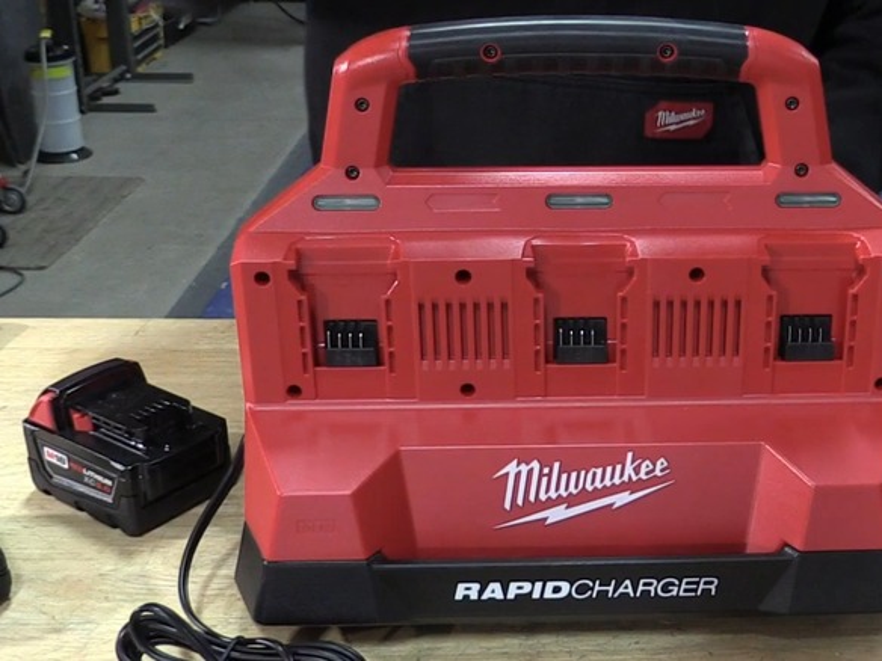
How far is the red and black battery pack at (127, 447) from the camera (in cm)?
77.7
